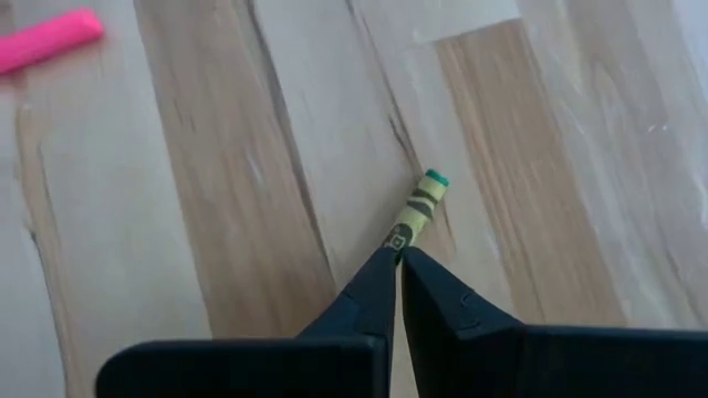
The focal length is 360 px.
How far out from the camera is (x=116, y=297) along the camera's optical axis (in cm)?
12.3

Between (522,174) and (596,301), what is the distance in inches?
1.87

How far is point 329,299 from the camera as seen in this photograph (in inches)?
4.71

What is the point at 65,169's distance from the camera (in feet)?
0.417

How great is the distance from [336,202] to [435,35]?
68 mm

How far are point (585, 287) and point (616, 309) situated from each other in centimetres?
1.2

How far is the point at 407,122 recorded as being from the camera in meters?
0.124

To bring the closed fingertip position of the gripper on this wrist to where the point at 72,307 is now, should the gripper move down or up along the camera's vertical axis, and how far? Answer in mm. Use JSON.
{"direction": "down", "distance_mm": 19}

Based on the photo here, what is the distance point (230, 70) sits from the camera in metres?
0.128

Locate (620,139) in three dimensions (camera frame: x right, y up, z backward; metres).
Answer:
(0.087, 0.020, -0.120)

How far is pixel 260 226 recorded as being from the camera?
0.123 meters

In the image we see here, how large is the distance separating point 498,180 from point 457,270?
3.3cm

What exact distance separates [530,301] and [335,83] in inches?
3.87

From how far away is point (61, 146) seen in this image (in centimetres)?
12.8

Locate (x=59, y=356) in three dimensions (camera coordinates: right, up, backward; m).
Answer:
(-0.103, -0.053, -0.122)

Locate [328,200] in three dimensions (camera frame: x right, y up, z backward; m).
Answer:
(-0.011, 0.000, -0.122)

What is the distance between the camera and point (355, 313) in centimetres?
6.5

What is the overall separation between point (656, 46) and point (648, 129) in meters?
0.029

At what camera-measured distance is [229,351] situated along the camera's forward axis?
0.035 meters

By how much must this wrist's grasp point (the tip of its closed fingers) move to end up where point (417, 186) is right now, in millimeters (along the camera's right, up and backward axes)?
(8, 23, -9)

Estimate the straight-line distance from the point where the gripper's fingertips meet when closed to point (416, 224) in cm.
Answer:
1.4

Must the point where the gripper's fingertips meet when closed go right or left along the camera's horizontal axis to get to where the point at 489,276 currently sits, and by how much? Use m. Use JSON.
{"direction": "right", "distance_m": 0.032}
